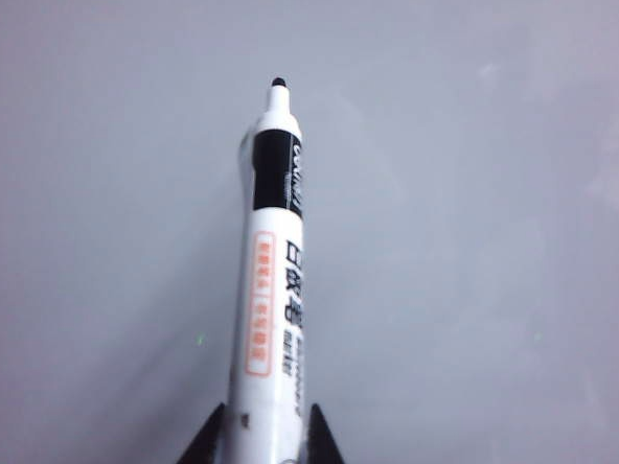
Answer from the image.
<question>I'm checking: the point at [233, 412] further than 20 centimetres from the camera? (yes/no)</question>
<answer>no</answer>
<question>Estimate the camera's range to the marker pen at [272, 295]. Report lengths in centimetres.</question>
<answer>9.8</answer>
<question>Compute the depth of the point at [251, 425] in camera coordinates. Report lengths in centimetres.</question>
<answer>8.3</answer>
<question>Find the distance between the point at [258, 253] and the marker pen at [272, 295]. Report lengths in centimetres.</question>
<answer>1.0</answer>
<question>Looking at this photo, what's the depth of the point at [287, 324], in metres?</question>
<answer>0.098</answer>
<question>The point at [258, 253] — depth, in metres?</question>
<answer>0.102</answer>
